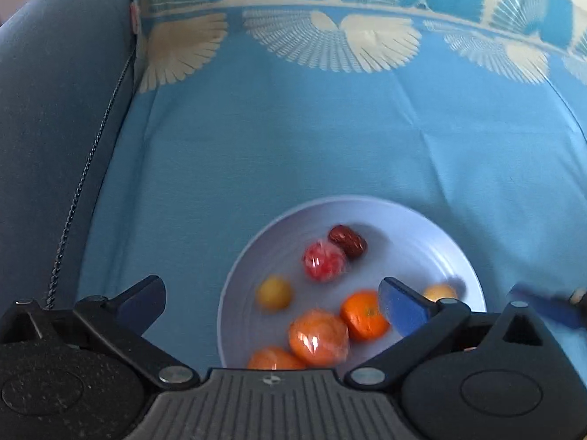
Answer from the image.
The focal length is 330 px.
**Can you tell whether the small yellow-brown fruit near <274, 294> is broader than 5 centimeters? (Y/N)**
N

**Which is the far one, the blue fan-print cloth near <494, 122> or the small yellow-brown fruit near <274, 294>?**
blue fan-print cloth

